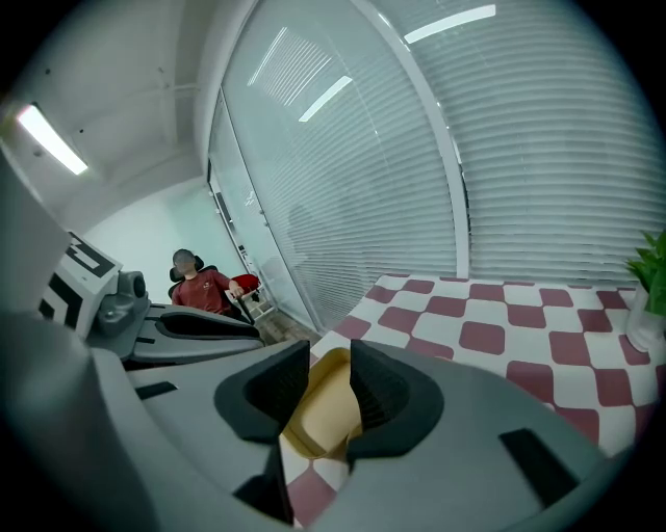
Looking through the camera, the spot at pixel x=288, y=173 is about 679 millimetres away.
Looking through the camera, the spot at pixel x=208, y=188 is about 2193 millimetres away.
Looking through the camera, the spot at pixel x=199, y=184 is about 2091 millimetres away.
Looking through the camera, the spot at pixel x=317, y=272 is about 914 millimetres away.
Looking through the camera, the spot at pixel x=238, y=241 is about 2473 millimetres away.
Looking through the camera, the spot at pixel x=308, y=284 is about 1069 millimetres away.
